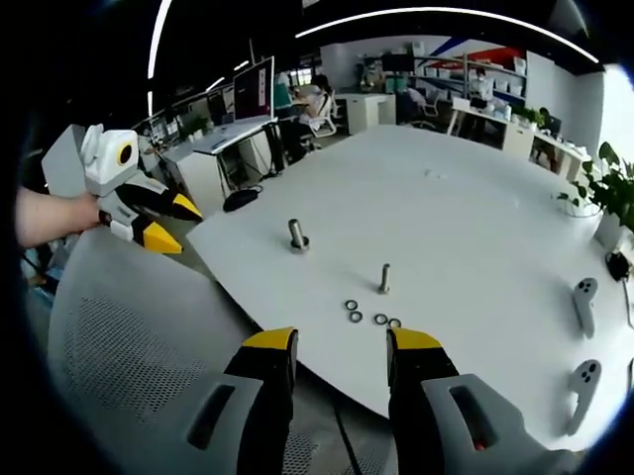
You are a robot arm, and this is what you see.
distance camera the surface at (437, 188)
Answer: around 50.0 cm
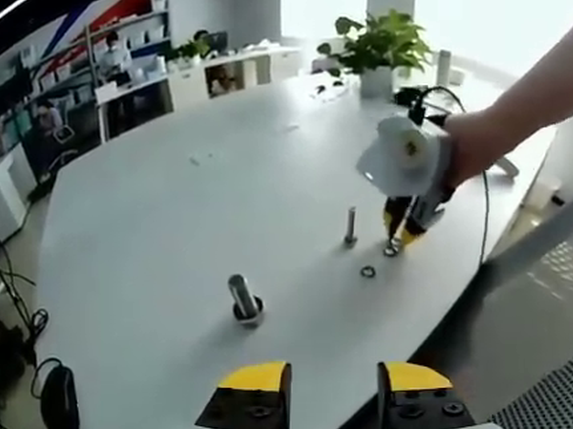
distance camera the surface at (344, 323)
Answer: around 28.1 cm
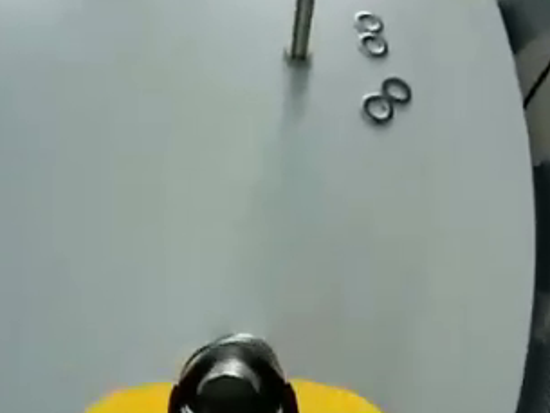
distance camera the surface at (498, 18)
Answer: around 23.8 cm
